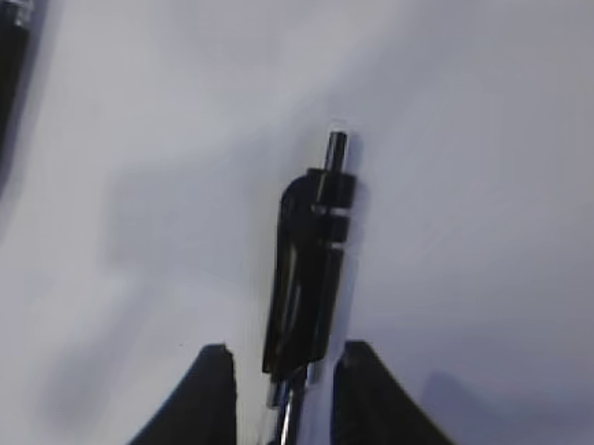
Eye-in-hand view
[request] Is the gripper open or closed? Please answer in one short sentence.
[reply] The gripper is open, with a gap between its two fingers.
[request] Say the depth of the black pen @ (305, 275).
[reply] The scene depth at the black pen @ (305, 275) is 15.0 centimetres.
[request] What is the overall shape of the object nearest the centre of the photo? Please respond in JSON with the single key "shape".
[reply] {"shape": "long and thin"}
[request] How far apart are the spot at (265, 356) and the black pen @ (305, 275) in real space, point to point?
[reply] Straight-line distance, the spot at (265, 356) to the black pen @ (305, 275): 2.2 centimetres.
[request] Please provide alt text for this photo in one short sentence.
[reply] A black pen lies on a pale surface in front of a dark robotic gripper, with part of another dark object at the upper left.
[request] The spot at (265, 356) — depth?
[reply] As far as I can tell, the spot at (265, 356) is 15.7 centimetres from the camera.
[request] How far does the camera sit from the spot at (475, 269)?
[reply] Measured from the camera, the spot at (475, 269) is 16.0 centimetres away.
